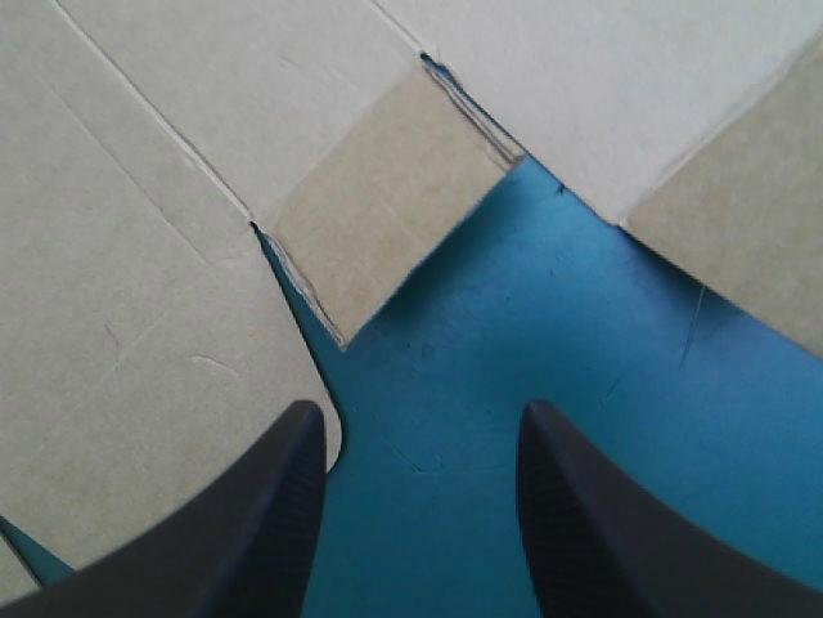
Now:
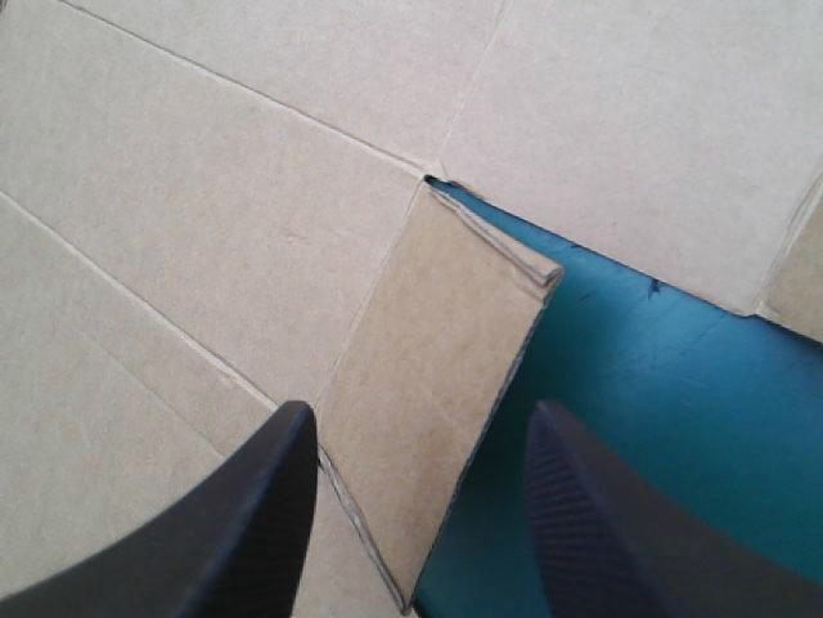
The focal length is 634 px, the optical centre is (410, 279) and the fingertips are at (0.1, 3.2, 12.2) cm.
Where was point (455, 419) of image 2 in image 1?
[415, 234]
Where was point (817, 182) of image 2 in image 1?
[687, 152]
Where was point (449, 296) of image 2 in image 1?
[427, 151]
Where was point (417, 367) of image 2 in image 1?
[385, 195]
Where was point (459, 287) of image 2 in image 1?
[437, 147]
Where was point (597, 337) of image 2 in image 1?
[510, 213]
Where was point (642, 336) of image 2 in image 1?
[540, 220]
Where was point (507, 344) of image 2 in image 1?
[471, 193]
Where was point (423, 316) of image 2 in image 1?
[398, 159]
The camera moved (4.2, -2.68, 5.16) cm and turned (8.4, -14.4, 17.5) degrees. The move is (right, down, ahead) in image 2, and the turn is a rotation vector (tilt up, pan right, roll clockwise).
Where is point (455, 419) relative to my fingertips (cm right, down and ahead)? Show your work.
Match in image 1: (415, 234)
Lens distortion: small
Corrected for the turn = (415, 234) rotated by (-8.4, 14.4, -17.5) degrees = (576, 302)
Disparity in x = 576 - 455 = 121 px
Pixels from centre = 576 - 410 = 166 px
Depth = (focal length · move right - pixels from centre · move ahead) / disparity = (634 · 4.2 - 166 · 5.16) / 121 = (2662.8 - 856.56) / 121 = 1806.24 / 121 = 14.9 cm
Right of the camera = (x - centre x) · depth / focal length = (455 - 410) · 14.9 / 634 = 1.1 cm
Down from the camera = (y - centre y) · depth / focal length = (419 - 279) · 14.9 / 634 = 3.3 cm
Offset = (right, down, depth) - fingertips = (1.1, 3.3, 14.9) - (0.1, 3.2, 12.2) = (1.0, 0.1, 2.7) cm
Between the fingers? no
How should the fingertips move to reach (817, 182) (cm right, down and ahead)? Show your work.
Match in image 1: (687, 152)
Lens distortion: small
Corrected for the turn = (687, 152) rotated by (-8.4, 14.4, -17.5) degrees = (843, 122)
Disparity in y = 122 - 182 = -60 px
Pixels from centre = 122 - 279 = -157 px
Depth = (focal length · move down - pixels from centre · move ahead) / disparity = (634 · (-2.68) - (-157) · 5.16) / (-60) = (-1699.12 - (-810.12)) / (-60) = -889 / (-60) = 14.8 cm
Right of the camera = (x - centre x) · depth / focal length = (817 - 410) · 14.8 / 634 = 9.5 cm
Down from the camera = (y - centre y) · depth / focal length = (182 - 279) · 14.8 / 634 = -2.3 cm
Offset = (right, down, depth) - fingertips = (9.5, -2.3, 14.8) - (0.1, 3.2, 12.2) = (9.4, -5.5, 2.6) cm
Between the fingers? no
